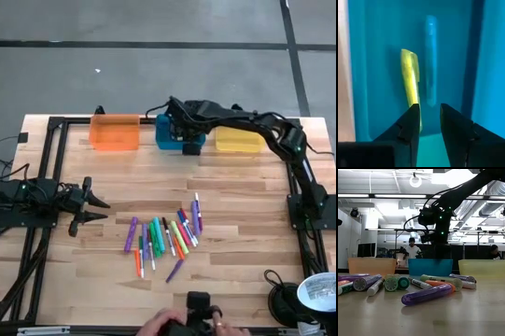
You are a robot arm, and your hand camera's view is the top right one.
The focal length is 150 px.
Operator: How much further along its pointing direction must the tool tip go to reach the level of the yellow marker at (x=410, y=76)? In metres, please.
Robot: 0.042
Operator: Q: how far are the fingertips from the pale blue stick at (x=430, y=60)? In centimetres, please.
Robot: 6.6
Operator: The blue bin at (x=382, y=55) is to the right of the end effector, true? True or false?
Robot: False.
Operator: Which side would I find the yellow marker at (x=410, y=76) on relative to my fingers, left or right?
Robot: left
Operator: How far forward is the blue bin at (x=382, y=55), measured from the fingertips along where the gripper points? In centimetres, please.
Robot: 4.6
